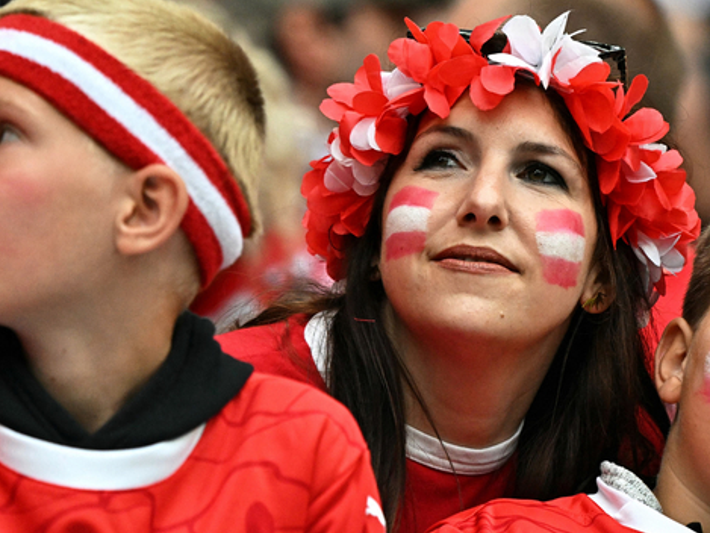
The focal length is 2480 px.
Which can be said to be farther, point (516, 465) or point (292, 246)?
point (292, 246)

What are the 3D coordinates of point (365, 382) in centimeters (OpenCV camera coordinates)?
(2, 24, 525)

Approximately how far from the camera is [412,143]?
5268 millimetres

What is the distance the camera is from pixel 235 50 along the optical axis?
4051 millimetres

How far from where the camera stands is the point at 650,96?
6.60 meters

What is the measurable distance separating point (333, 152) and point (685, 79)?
10.2 ft

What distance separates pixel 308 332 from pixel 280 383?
5.39 ft

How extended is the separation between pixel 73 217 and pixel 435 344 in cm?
176

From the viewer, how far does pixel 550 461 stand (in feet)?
17.6

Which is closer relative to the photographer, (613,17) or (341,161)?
(341,161)

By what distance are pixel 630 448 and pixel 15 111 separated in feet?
7.91

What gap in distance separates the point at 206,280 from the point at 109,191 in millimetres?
440

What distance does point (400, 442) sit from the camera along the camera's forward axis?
17.0ft

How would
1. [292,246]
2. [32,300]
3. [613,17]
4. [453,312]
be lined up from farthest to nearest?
[292,246], [613,17], [453,312], [32,300]

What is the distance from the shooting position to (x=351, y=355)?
5308 millimetres

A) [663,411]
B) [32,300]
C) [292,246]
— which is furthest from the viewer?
[292,246]

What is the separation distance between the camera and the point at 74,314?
3573 millimetres

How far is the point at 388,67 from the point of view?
6019 millimetres

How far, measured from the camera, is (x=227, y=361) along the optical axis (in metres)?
3.88

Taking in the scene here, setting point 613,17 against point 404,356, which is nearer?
point 404,356

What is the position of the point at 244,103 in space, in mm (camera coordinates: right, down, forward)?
(-176, -260, 3973)

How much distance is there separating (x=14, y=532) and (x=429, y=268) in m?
1.69

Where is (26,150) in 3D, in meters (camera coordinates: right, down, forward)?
(-0.45, -0.16, 3.43)
